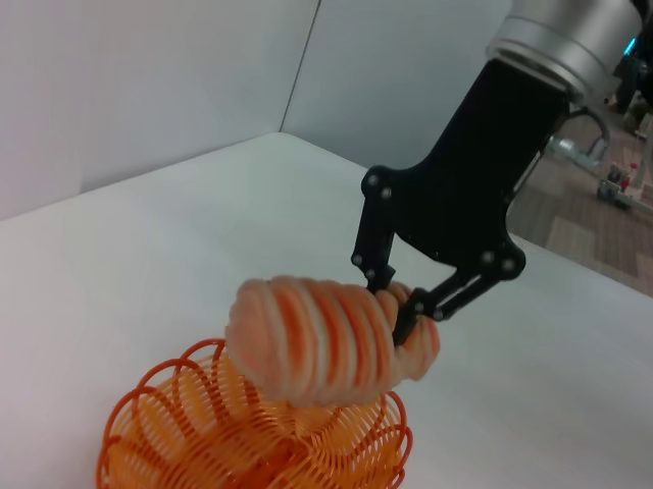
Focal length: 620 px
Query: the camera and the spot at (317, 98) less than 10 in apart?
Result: No.
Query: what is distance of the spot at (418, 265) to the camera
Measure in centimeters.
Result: 63.8 cm.
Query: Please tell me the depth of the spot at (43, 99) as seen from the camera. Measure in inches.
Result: 18.0 in.
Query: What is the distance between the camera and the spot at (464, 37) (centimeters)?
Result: 83.1 cm.
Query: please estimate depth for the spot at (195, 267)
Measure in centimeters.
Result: 50.5 cm.
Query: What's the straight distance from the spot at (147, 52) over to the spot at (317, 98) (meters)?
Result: 0.361 m.
